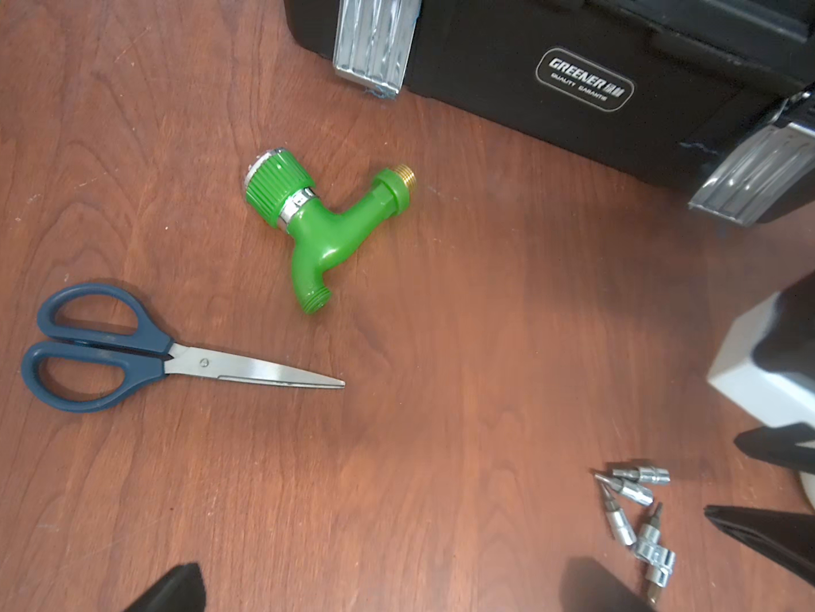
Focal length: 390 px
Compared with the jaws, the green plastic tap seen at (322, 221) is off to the left.
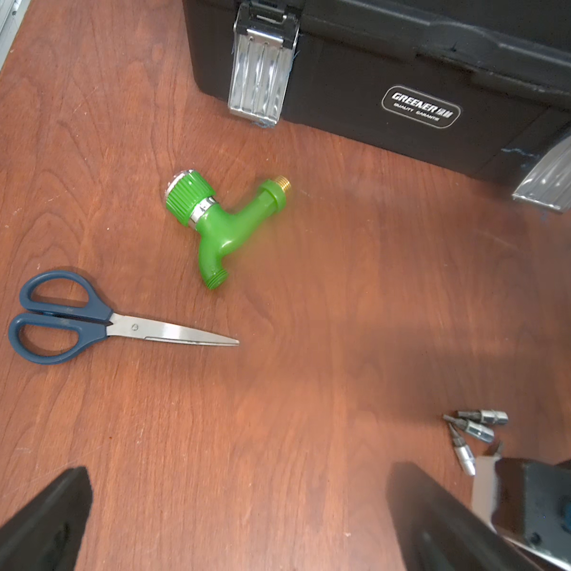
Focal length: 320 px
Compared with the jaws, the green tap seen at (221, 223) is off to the left.
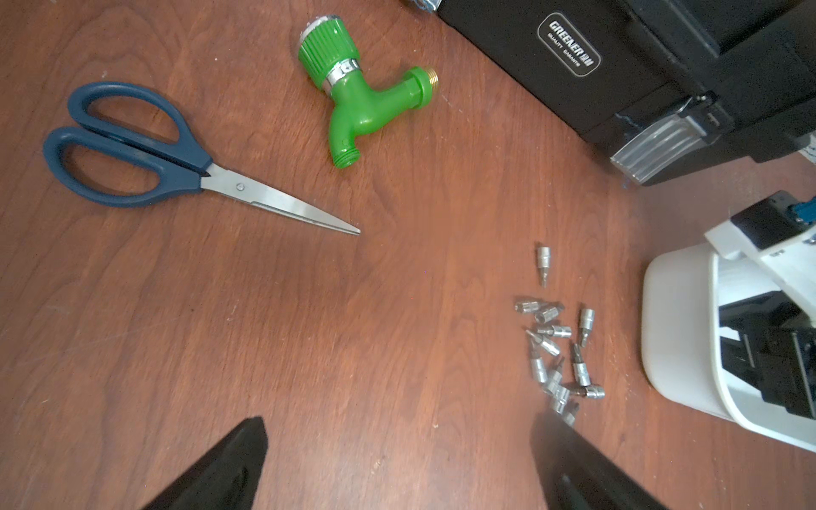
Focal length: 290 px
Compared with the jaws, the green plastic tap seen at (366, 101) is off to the left.
